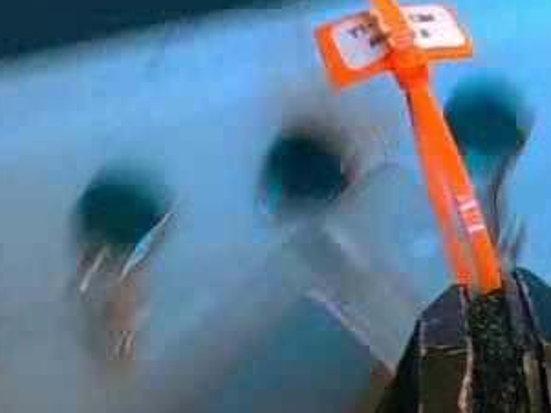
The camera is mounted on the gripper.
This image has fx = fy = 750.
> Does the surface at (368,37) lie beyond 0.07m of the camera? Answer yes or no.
Yes
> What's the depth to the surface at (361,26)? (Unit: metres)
About 0.130m
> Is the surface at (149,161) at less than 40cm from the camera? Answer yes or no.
Yes
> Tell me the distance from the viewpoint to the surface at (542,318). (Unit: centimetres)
About 8.4cm
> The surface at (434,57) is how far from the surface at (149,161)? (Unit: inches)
About 2.9in
